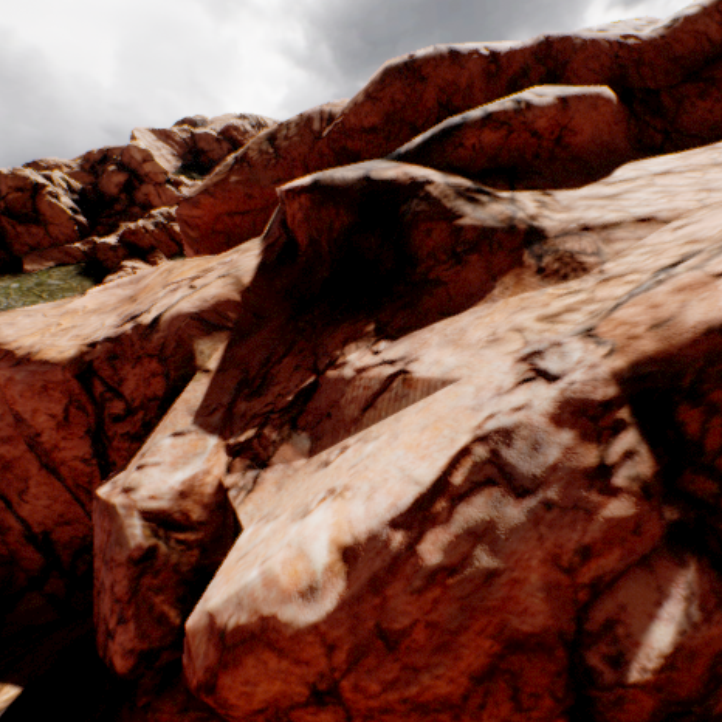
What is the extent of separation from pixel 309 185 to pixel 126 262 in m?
53.0

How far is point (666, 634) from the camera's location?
187 inches

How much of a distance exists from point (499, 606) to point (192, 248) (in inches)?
1029

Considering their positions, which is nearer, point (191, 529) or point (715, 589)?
point (715, 589)

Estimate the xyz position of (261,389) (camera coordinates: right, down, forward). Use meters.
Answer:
(-2.48, 0.72, 12.81)

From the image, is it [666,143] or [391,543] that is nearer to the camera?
[391,543]

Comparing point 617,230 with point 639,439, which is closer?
point 639,439

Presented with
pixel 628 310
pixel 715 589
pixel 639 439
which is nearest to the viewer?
pixel 715 589

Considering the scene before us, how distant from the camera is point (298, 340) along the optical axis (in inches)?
540

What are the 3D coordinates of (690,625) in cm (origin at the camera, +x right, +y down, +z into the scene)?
(335, 268, 475)

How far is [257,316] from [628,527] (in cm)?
1214

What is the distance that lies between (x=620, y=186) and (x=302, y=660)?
40.8 feet

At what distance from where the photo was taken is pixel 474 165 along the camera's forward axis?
14.8 metres

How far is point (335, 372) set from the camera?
38.0 feet

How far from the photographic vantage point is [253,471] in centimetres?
1095

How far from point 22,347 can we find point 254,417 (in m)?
9.91

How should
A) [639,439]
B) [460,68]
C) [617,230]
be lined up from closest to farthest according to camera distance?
1. [639,439]
2. [617,230]
3. [460,68]

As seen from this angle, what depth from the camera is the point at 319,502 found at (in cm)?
764

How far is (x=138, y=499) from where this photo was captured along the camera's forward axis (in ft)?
35.1

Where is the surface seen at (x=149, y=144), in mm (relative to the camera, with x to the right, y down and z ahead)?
(-31412, -32496, 77744)

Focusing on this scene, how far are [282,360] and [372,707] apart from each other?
8.82 m

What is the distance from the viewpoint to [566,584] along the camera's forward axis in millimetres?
5440

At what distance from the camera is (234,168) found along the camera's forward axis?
23401mm
